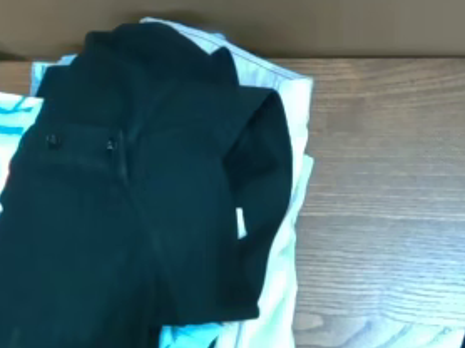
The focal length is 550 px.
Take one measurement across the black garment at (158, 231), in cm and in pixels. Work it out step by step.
Physical size ≈ 18.9 cm
Edges: (10, 173), (262, 272)
Apparent size = √((262 - 10)² + (272 - 173)²) = 271 px
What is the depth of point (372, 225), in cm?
48.8
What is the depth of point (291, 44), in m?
0.545
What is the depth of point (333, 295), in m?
0.471
